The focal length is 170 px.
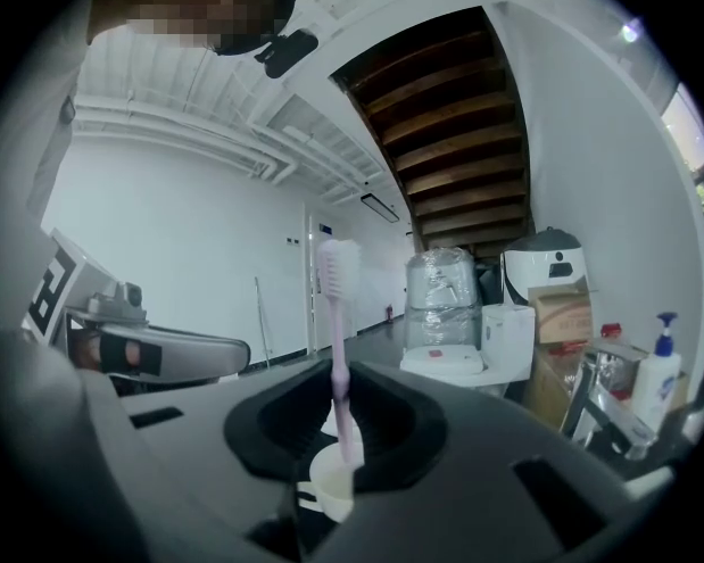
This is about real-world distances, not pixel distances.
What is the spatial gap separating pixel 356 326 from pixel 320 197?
2151mm

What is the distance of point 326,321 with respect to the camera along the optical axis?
2.334 m

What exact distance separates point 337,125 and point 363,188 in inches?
44.56

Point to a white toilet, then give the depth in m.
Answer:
(444, 359), 0.726 m

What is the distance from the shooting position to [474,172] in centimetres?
116.9

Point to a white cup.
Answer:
(331,481)

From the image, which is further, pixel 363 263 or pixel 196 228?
pixel 363 263

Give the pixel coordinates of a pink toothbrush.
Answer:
[339, 330]

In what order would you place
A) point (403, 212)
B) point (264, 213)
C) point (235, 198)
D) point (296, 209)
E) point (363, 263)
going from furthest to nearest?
1. point (403, 212)
2. point (363, 263)
3. point (296, 209)
4. point (264, 213)
5. point (235, 198)

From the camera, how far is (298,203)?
211.6cm

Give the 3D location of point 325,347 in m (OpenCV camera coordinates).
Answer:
(-0.360, 0.914, 2.277)

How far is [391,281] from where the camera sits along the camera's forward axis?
12.727 feet

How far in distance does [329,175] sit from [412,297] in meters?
1.868

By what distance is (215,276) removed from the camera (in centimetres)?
133.7

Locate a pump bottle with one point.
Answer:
[656, 372]

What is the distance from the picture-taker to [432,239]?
2013mm

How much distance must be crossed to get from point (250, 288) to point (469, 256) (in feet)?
6.354

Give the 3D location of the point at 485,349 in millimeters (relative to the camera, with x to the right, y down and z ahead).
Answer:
(723, 372, 767)

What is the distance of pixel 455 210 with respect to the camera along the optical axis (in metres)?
1.613

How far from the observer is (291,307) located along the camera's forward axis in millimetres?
1955

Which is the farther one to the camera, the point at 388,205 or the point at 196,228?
the point at 388,205
